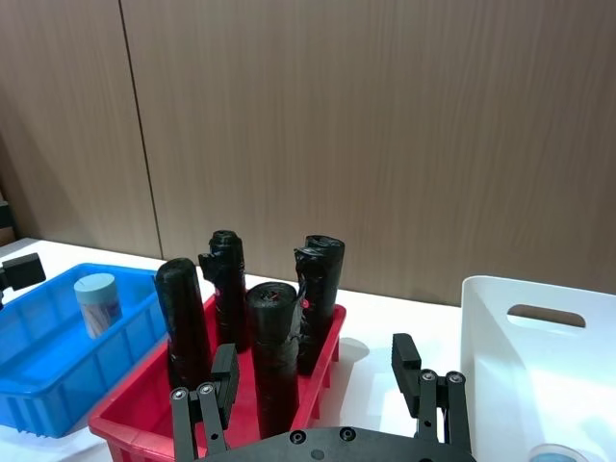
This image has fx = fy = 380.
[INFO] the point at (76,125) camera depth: 72.5 cm.
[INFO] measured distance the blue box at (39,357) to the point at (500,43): 71.1 cm.
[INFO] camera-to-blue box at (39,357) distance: 49.3 cm.
